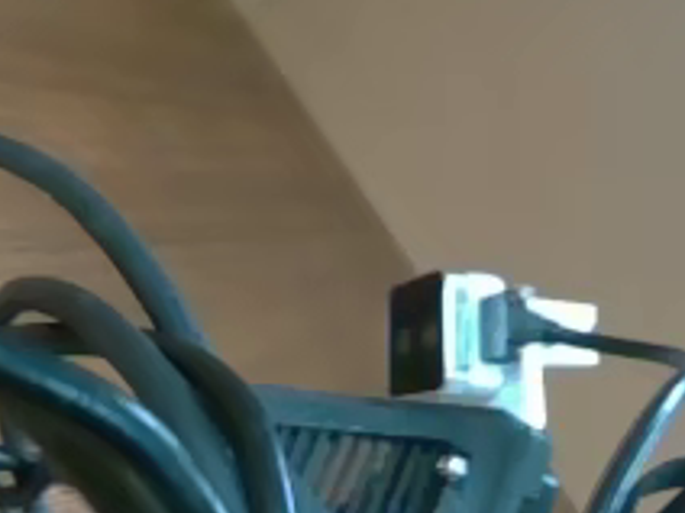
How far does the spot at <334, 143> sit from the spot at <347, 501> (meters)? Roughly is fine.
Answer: 0.70
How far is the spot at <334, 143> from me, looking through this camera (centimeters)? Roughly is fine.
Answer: 94
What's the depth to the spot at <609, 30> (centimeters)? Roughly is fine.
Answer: 84
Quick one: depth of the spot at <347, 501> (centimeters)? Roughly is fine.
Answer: 26
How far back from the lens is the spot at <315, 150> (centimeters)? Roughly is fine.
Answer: 90
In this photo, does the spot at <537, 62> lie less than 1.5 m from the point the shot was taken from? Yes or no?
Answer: yes
